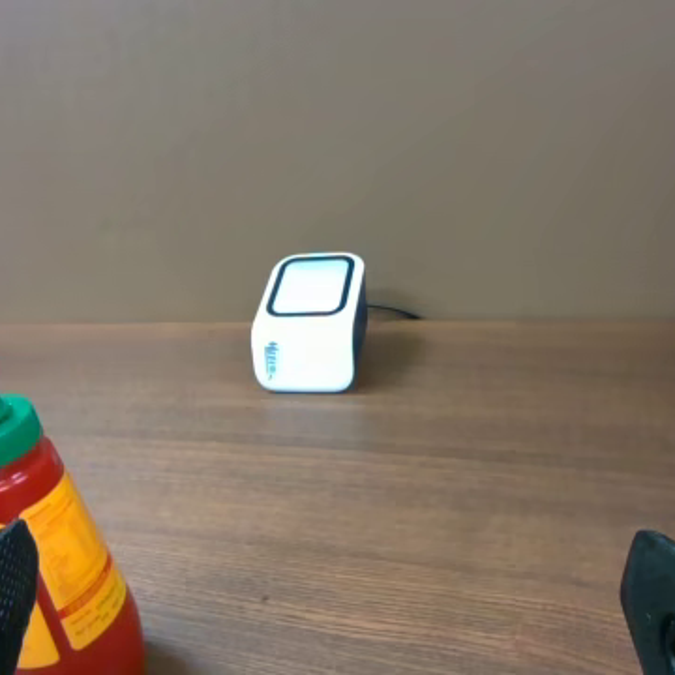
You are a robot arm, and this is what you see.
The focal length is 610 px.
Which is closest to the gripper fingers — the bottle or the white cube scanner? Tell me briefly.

Should be the bottle.

